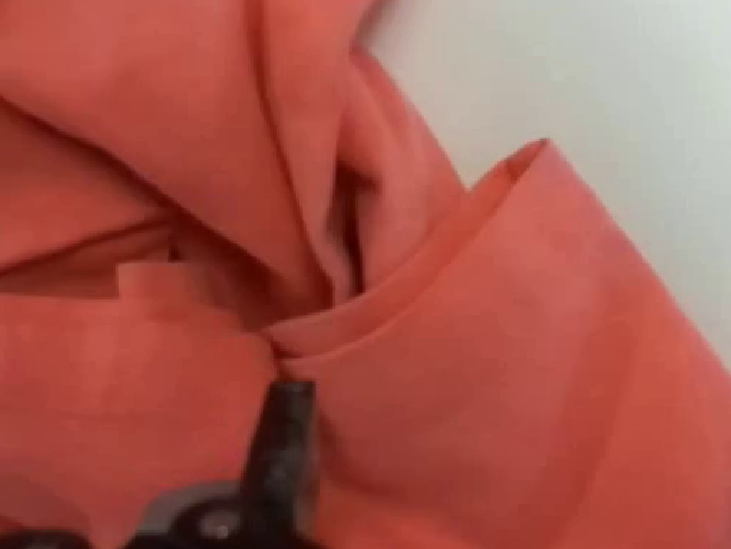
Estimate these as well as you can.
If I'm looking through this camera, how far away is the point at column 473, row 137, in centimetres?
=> 23.2
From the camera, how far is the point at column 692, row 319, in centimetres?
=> 23.2
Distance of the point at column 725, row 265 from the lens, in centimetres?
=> 22.8
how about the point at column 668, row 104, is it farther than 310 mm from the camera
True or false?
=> false
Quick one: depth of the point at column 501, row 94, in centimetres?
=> 22.9
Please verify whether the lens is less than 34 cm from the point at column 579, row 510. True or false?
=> true
